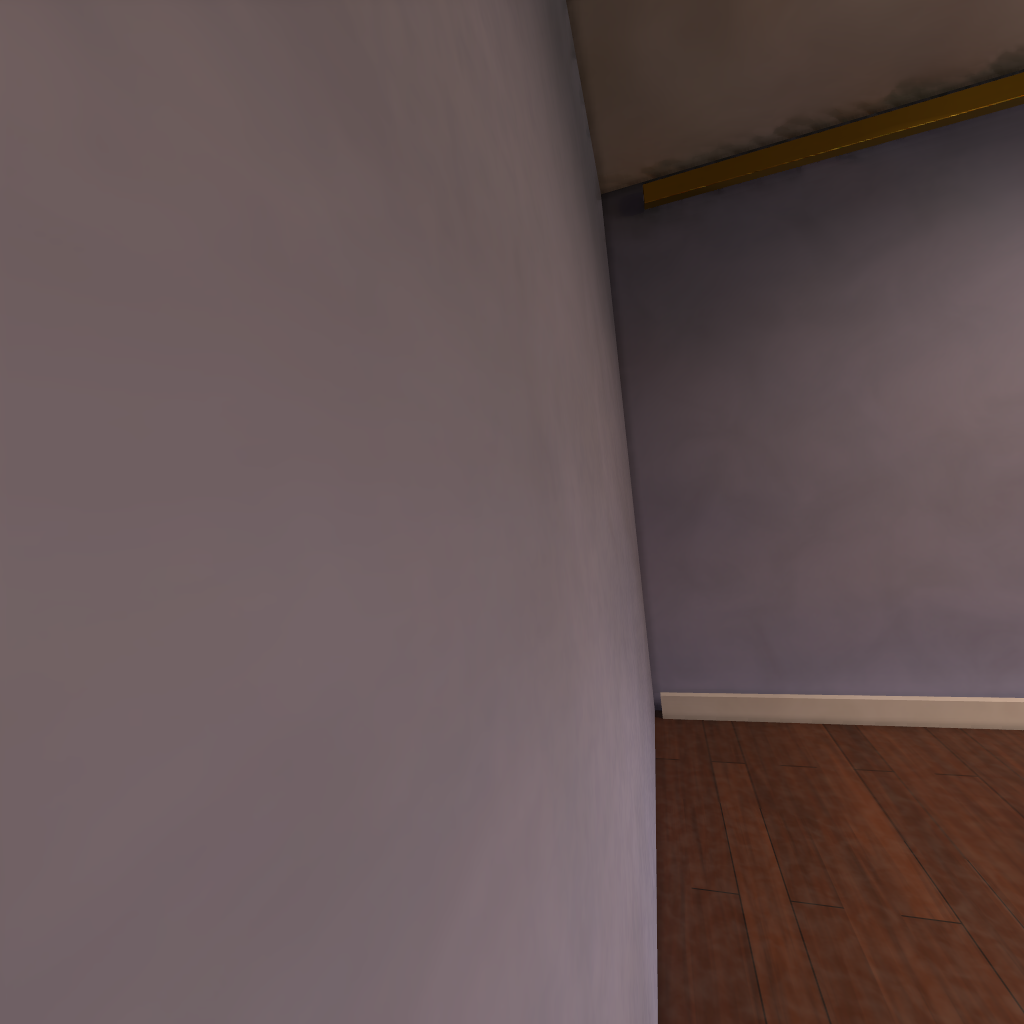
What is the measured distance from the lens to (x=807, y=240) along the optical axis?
7.006ft

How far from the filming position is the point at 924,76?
1.86m

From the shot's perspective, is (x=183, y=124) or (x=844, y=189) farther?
(x=844, y=189)

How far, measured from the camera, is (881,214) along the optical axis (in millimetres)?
2049

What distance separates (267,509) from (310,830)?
9.7 cm

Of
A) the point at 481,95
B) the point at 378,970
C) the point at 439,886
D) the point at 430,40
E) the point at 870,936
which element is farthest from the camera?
the point at 870,936

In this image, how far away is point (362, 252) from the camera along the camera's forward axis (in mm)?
198

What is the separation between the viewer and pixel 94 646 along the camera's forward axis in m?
0.09

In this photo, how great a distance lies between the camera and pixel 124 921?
0.302 feet

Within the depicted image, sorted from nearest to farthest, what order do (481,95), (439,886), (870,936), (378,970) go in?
(378,970) < (439,886) < (481,95) < (870,936)

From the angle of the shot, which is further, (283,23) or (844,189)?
(844,189)

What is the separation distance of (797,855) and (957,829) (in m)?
0.53

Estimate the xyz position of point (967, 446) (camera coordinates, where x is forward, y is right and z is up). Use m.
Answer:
(2.014, 1.974, 0.284)

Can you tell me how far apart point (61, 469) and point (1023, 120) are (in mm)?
3236

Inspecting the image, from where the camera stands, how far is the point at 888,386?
6.832 ft

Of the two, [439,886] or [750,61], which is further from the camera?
[750,61]

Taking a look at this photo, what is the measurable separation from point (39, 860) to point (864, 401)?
8.850 ft

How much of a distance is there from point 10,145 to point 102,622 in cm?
9.2

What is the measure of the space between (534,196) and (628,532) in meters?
1.37

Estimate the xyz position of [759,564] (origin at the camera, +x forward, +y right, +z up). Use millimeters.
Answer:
(2280, 1214, -258)

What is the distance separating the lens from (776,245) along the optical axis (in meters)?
2.17

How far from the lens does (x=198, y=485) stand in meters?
0.12

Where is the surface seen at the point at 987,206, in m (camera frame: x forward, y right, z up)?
(1.943, 1.987, 1.277)
